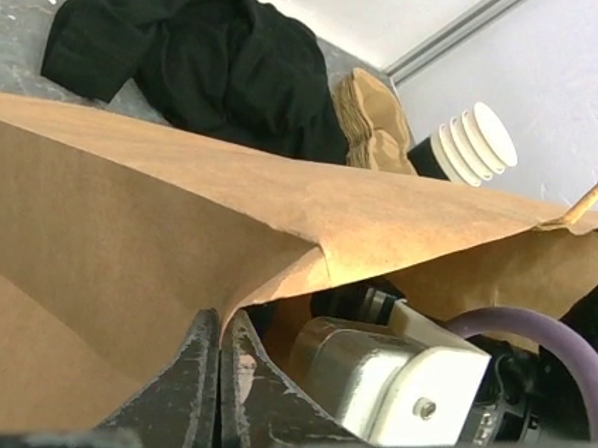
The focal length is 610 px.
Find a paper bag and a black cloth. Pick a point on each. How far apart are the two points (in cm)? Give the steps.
Paper bag: pixel (62, 224), depth ≈ 18.7 cm
Black cloth: pixel (221, 58), depth ≈ 59.3 cm
Difference across the image ≈ 18.2 cm
Depth difference = 59.3 - 18.7 = 40.6 cm
Distance = √(difference across the image² + depth difference²) = √(18.2² + 40.6²) = 44.5 cm
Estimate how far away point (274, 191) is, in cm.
15.6
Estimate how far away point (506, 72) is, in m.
0.931
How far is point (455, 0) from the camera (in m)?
0.933
